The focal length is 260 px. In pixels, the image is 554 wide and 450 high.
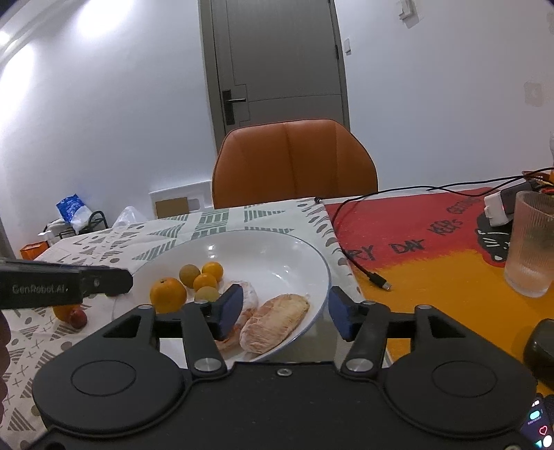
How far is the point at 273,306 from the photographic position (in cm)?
20.3

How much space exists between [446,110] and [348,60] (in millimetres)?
964

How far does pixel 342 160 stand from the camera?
2.437 feet

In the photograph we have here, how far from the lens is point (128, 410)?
35 mm

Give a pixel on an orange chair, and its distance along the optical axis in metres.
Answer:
(294, 163), 0.768 metres

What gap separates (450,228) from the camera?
0.35 meters

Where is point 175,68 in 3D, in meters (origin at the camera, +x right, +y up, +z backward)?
(-0.715, 1.049, -1.339)

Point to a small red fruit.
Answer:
[78, 317]

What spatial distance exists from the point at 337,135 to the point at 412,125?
0.42 meters

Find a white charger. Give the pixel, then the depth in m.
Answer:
[499, 204], 0.309 m

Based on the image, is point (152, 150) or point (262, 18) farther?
point (152, 150)

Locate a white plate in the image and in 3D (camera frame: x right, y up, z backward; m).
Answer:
(277, 242), at (-0.008, -0.016, -0.289)

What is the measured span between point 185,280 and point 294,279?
0.386 feet

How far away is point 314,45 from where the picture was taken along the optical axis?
137.1 cm

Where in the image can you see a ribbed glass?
(530,249)

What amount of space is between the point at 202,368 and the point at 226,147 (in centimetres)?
71.1

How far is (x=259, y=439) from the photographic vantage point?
0.04 metres

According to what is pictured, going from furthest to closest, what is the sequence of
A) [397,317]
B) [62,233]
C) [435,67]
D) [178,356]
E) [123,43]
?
[62,233]
[123,43]
[435,67]
[178,356]
[397,317]

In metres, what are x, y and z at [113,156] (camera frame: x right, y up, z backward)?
(-1.234, 0.522, -1.514)

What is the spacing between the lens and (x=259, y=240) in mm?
300

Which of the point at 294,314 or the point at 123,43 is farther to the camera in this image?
the point at 123,43

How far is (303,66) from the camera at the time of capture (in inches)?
56.12
